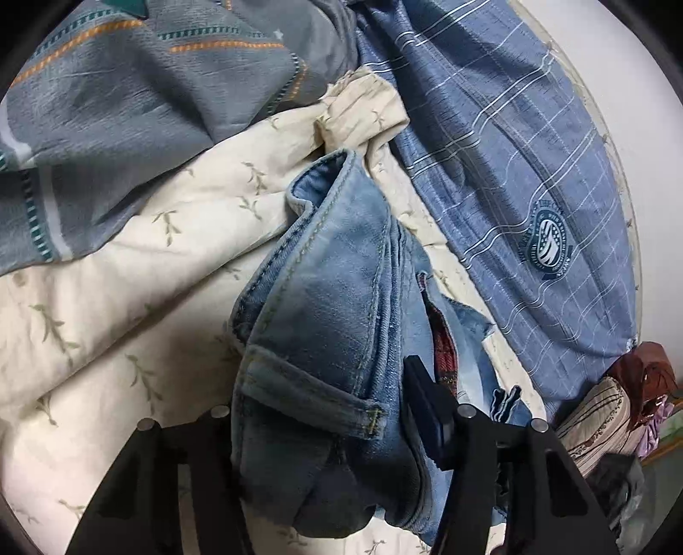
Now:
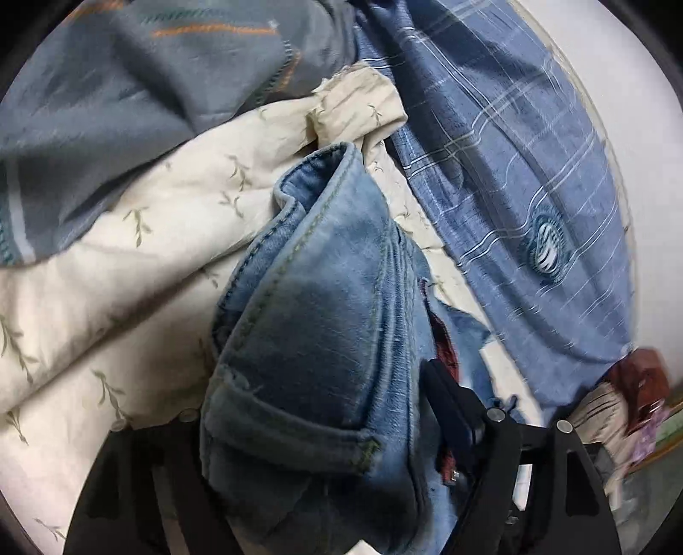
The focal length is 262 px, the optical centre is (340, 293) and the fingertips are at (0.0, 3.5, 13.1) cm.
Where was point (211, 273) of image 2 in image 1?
[232, 268]
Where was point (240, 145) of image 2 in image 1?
[255, 152]
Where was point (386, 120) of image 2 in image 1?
[389, 124]
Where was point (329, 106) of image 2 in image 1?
[335, 113]
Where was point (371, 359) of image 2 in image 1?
[371, 341]
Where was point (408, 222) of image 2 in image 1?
[412, 219]
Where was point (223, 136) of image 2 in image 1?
[240, 144]
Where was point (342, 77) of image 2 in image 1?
[346, 83]
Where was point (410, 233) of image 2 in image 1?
[413, 230]
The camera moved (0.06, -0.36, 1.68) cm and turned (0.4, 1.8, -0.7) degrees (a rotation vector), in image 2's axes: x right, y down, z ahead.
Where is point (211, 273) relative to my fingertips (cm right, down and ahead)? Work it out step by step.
Match in image 1: (232, 268)
Lens distortion: too large to triangulate
Estimated depth ≈ 11.9 cm
Right of the camera ≈ -6.4 cm
Down from the camera ≈ -1.0 cm
From the fingertips = (right, down, depth) − fingertips = (-6.4, -1.0, 11.9) − (0.0, 3.5, 13.1) = (-6.4, -4.5, -1.2) cm
Between the fingers? no
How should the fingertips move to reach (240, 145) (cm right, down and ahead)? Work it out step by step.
Match in image 1: (255, 152)
Lens distortion: too large to triangulate
Estimated depth ≈ 13.1 cm
Right of the camera ≈ -6.0 cm
Down from the camera ≈ -8.8 cm
From the fingertips = (right, down, depth) − fingertips = (-6.0, -8.8, 13.1) − (0.0, 3.5, 13.1) = (-6.0, -12.3, 0.0) cm
Between the fingers? no
